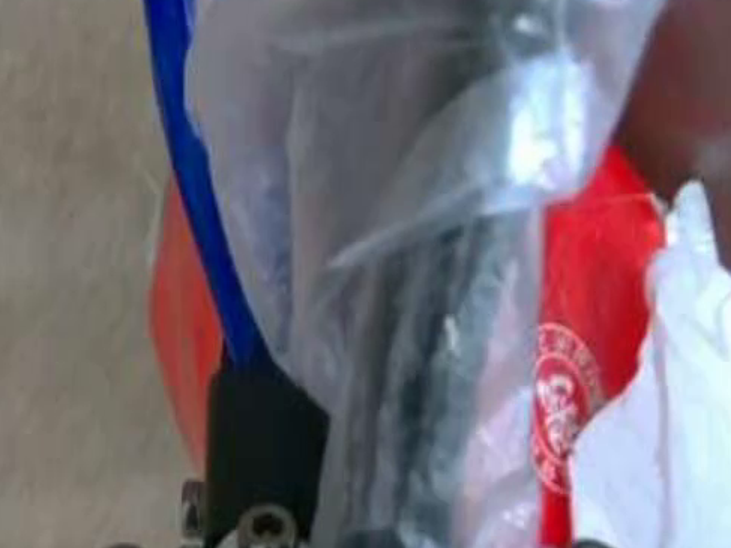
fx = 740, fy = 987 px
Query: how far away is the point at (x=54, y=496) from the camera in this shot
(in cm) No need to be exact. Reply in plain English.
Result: In camera coordinates, the point at (x=54, y=496) has a depth of 42 centimeters.
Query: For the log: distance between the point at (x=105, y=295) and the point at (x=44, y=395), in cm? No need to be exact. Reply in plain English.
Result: Between the point at (x=105, y=295) and the point at (x=44, y=395), the distance is 6 centimeters.
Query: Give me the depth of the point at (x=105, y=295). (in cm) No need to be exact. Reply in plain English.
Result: From the viewpoint of this photo, the point at (x=105, y=295) is 45 centimeters away.
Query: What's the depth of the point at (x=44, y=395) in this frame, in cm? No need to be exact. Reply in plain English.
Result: Along the camera's viewing axis, the point at (x=44, y=395) is 42 centimeters out.
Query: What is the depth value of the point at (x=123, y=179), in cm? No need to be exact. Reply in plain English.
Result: The camera is separated from the point at (x=123, y=179) by 46 centimeters.
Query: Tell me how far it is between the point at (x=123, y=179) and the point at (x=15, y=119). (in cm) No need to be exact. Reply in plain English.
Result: From the point at (x=123, y=179) to the point at (x=15, y=119) it is 7 centimeters.
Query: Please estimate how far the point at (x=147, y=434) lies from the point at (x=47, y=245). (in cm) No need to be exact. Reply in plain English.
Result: The 3D distance between the point at (x=147, y=434) and the point at (x=47, y=245) comes to 11 centimeters.
